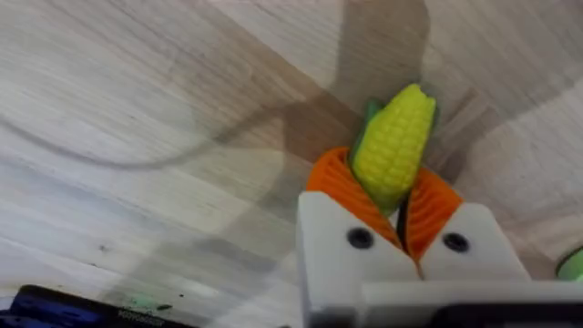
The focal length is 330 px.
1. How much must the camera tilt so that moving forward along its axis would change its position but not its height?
~55°.
